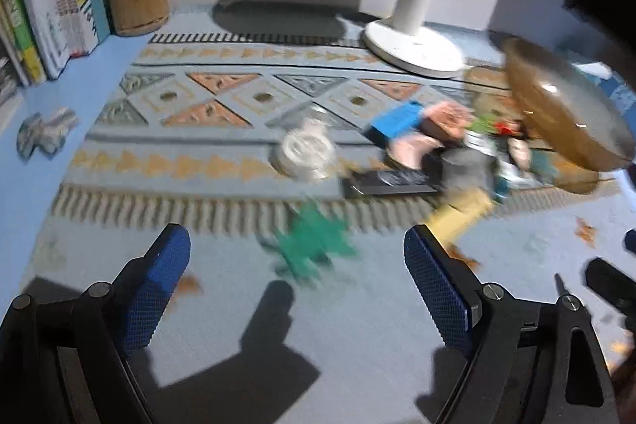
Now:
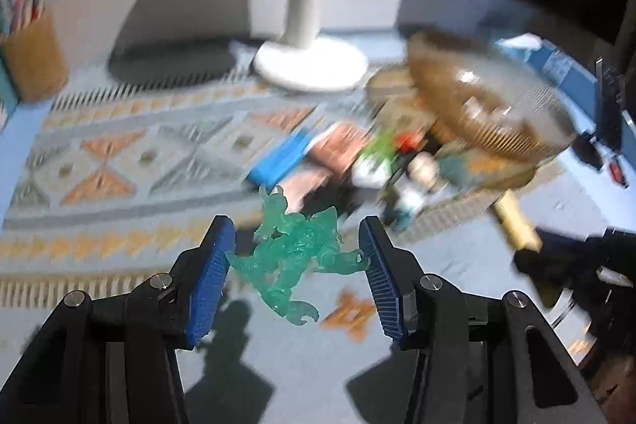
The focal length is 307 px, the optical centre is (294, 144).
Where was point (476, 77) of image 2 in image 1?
[557, 90]
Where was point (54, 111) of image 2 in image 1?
[154, 44]
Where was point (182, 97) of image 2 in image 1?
[295, 52]
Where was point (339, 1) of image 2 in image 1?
out of view
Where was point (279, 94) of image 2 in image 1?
[388, 68]
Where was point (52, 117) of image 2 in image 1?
[152, 48]
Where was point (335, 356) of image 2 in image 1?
hidden
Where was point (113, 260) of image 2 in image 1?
[218, 184]
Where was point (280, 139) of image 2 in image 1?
[393, 105]
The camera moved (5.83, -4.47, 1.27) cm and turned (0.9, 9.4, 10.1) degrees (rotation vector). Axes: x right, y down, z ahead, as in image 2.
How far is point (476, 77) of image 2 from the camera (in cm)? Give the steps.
Match in image 1: (557, 90)
Lens distortion: too large to triangulate
Estimated depth ≈ 44.7 cm
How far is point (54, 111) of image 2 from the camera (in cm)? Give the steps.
Match in image 1: (154, 44)
Lens distortion: too large to triangulate
Estimated depth ≈ 32.4 cm
